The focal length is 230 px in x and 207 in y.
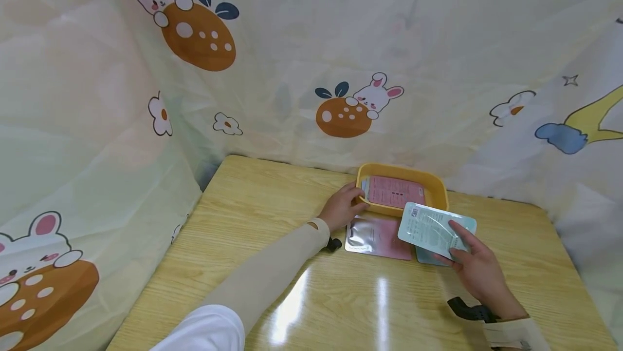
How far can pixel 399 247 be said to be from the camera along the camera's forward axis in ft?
1.899

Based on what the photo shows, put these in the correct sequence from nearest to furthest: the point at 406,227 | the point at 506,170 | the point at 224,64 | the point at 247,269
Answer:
the point at 247,269, the point at 224,64, the point at 406,227, the point at 506,170

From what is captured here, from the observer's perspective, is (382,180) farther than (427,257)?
Yes

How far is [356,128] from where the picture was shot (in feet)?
1.845

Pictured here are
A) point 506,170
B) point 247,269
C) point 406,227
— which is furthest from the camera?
point 506,170

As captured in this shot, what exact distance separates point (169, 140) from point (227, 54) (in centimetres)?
21.8

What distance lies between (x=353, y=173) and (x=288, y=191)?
22.3 centimetres

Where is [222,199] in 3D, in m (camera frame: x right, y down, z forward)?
(-0.248, 0.075, 0.643)

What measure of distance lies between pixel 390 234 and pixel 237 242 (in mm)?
393

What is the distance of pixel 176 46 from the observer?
0.437 m

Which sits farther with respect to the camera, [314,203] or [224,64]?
[314,203]

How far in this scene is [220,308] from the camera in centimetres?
32.7

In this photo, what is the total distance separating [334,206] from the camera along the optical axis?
0.562 meters

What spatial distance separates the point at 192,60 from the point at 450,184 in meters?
0.754

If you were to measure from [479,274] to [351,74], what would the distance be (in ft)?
1.563

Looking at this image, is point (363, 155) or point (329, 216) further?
point (363, 155)

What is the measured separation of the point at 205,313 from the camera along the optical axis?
0.318 metres

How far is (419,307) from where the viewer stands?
496 millimetres

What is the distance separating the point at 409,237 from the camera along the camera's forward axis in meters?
0.508

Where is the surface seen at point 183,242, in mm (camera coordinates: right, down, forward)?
(-316, 186, 566)

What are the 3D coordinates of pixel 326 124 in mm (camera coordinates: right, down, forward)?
(41, -141, 575)

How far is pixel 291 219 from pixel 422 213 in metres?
0.328

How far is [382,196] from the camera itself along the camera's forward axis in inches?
26.19
